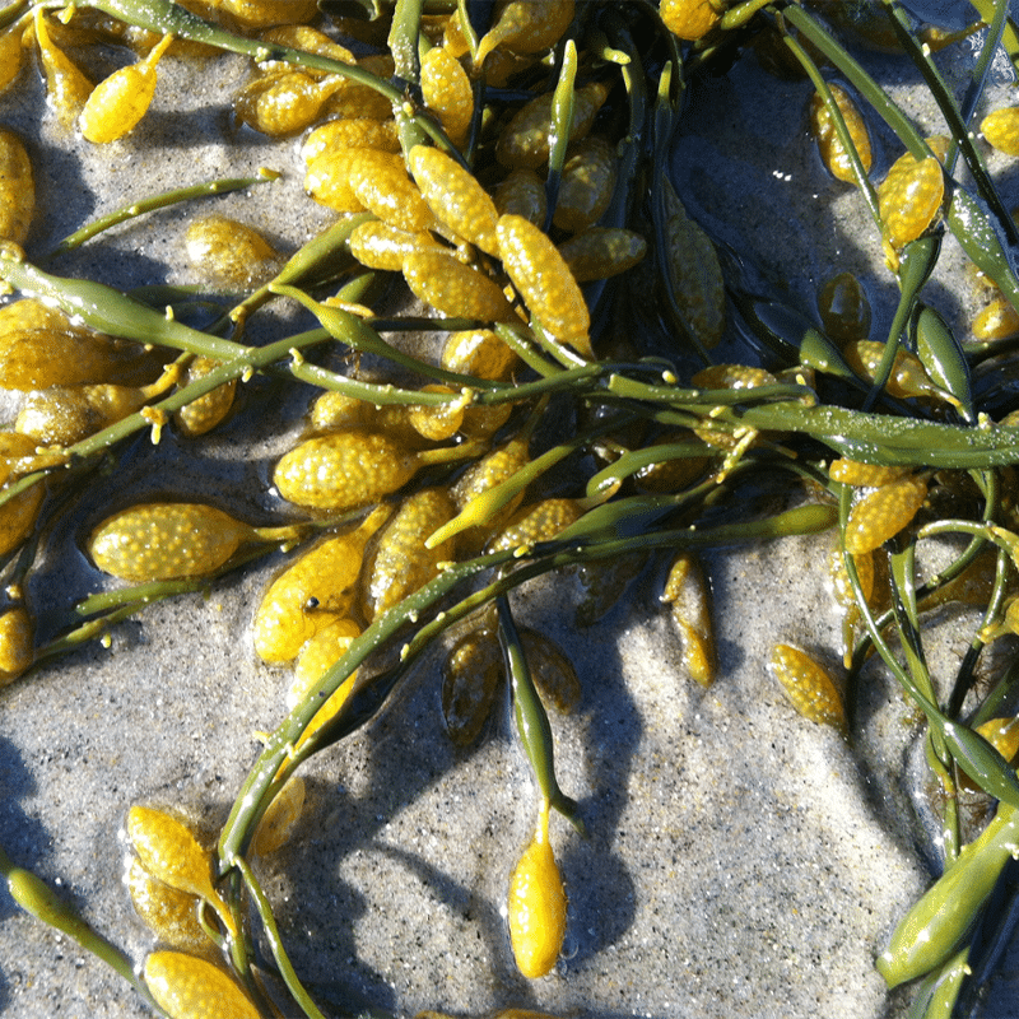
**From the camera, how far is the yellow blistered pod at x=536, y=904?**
~185 millimeters

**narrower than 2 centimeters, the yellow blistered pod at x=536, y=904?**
yep

